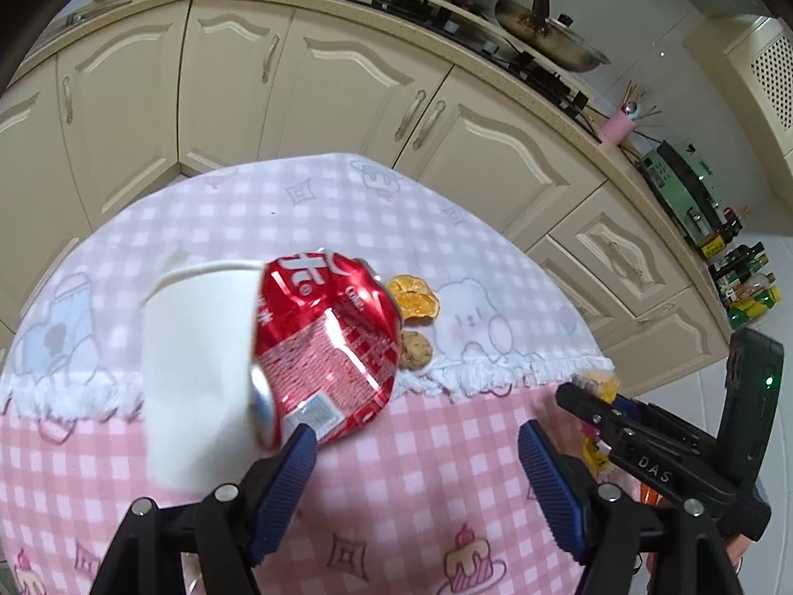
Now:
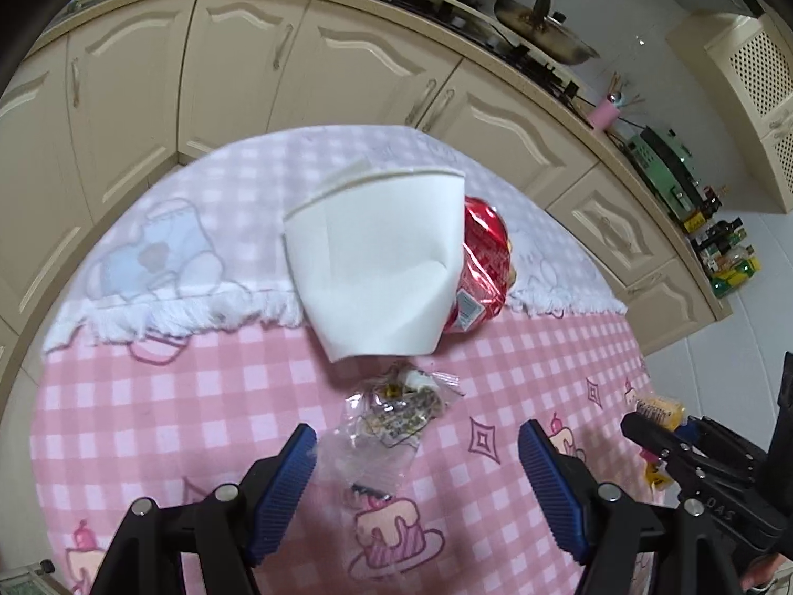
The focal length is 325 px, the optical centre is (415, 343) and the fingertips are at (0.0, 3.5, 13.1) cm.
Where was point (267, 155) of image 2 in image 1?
[163, 214]
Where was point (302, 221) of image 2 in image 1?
[147, 313]
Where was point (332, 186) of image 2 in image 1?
[159, 279]
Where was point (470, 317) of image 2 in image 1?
[324, 427]
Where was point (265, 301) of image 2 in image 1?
[123, 396]
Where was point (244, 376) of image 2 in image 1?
[112, 464]
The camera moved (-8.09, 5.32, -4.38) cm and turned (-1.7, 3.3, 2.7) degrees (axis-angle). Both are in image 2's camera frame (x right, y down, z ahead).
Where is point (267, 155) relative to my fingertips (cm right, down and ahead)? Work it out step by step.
In image 1: (163, 214)
Lens distortion: too large to triangulate
Depth by eye ≈ 19.6 cm
Right of the camera ≈ -11.3 cm
Down from the camera ≈ -14.2 cm
From the fingertips = (right, down, depth) − fingertips = (-11.3, -14.2, 19.6) − (0.0, 3.5, 13.1) = (-11.3, -17.7, 6.5) cm
Between the fingers? no
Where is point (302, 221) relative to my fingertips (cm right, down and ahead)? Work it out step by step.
In image 1: (147, 313)
Lens distortion: too large to triangulate
Depth by eye ≈ 15.3 cm
Right of the camera ≈ -5.9 cm
Down from the camera ≈ -6.3 cm
From the fingertips = (right, down, depth) − fingertips = (-5.9, -6.3, 15.3) − (0.0, 3.5, 13.1) = (-5.9, -9.8, 2.2) cm
Between the fingers? no
